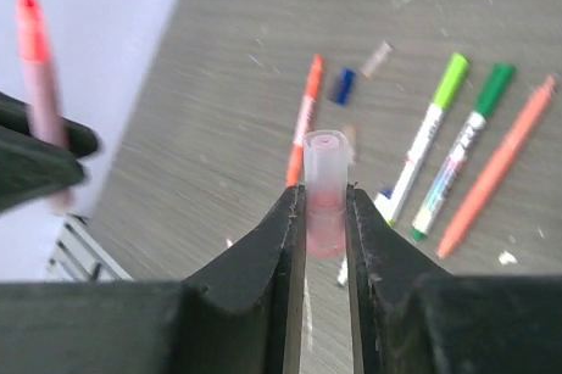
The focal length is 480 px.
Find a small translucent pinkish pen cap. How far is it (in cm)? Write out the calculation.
Location: (327, 149)
Edges: (306, 193), (345, 193)
Size in pixels = 345 − 306 = 39 px
Actual size ≈ 1.1 cm
Depth = focal length × actual size ÷ size in pixels = 480 × 1.1 ÷ 39 = 13.5 cm
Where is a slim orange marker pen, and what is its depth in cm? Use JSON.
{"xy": [48, 128], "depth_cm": 19.6}
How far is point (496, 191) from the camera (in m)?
0.33
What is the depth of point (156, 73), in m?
0.69
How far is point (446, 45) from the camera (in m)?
0.39
